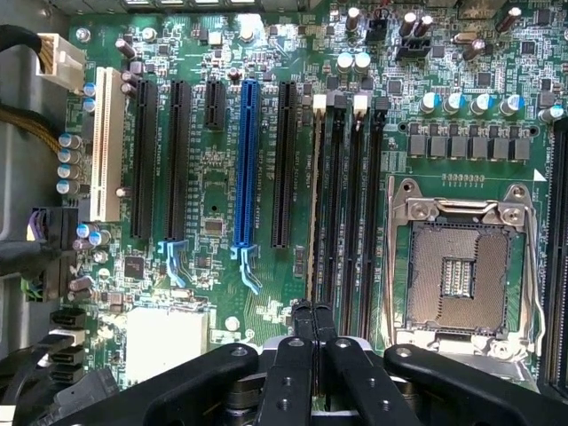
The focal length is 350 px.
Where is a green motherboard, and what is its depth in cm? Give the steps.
Location: (414, 216)
Opposite edges: (120, 196), (548, 185)
Size in pixels = sqrt((548 - 120)^2 + (196 - 185)^2) = 428 px
Real size: about 23.0 cm
Depth = focal length * real size / size in pixels = 350 * 23.0 / 428 = 18.8 cm
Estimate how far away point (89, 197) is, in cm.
20.8
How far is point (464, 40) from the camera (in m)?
0.181
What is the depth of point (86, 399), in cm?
15.6
